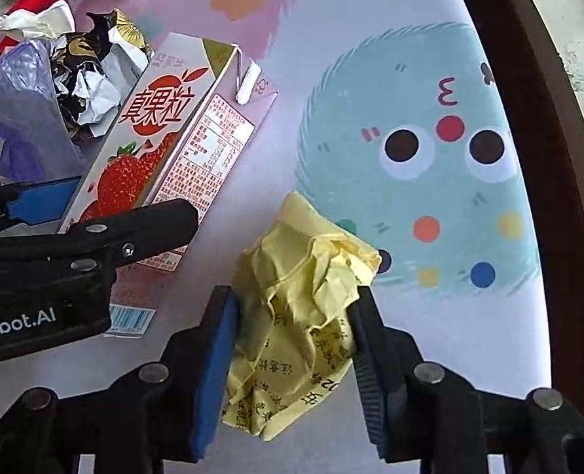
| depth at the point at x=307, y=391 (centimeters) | 10.3 |
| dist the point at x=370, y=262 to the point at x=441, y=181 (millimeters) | 52 |
